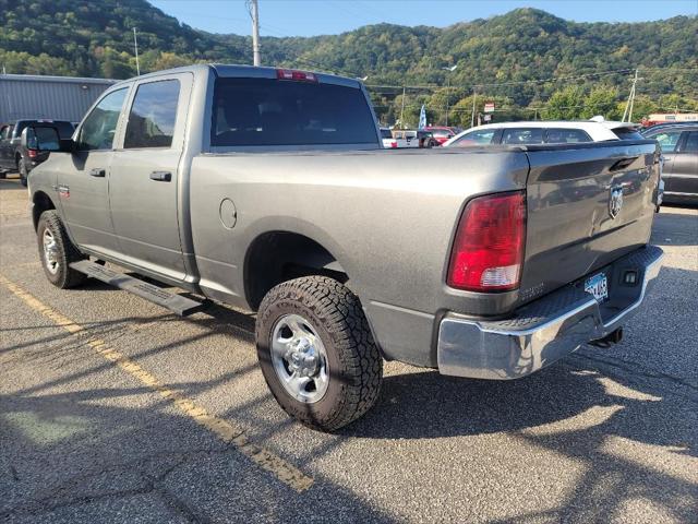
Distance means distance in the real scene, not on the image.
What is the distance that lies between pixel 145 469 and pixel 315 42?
80.3m

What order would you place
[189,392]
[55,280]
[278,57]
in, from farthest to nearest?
[278,57] → [55,280] → [189,392]

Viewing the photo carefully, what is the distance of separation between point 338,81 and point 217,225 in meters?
1.85

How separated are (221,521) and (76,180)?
349cm

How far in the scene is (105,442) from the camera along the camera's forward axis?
2.76 m

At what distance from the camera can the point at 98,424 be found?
294cm

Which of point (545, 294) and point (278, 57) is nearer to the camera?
point (545, 294)

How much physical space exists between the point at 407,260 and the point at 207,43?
244 ft

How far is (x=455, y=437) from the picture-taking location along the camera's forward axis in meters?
2.82

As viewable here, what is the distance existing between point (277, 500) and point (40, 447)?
1319 millimetres

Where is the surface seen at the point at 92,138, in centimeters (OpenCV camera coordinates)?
(-223, -107, 463)

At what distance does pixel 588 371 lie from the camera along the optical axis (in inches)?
140

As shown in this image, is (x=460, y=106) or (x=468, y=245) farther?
(x=460, y=106)

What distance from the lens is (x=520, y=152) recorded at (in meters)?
2.12

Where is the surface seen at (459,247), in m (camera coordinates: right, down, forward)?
(0.44, -0.06, 2.14)

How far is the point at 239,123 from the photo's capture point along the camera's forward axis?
3.65 m

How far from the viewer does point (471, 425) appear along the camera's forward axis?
2939mm

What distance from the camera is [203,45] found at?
6719cm

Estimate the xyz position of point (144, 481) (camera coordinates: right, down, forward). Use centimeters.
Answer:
(-94, 101, 246)

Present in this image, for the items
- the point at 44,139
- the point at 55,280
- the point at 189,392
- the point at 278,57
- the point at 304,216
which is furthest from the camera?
the point at 278,57

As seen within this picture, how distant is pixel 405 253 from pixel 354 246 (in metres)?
0.29

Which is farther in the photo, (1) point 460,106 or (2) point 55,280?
(1) point 460,106

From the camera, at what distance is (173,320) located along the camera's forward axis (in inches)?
179
